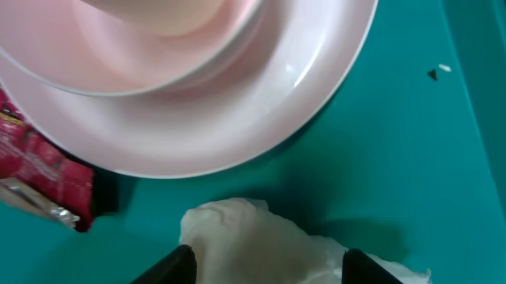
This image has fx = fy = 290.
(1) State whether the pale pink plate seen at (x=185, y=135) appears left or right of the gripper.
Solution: left
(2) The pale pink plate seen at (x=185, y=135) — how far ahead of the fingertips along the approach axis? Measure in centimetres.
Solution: 5.7
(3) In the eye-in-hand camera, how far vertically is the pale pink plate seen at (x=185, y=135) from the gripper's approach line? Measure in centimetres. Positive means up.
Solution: +2.2
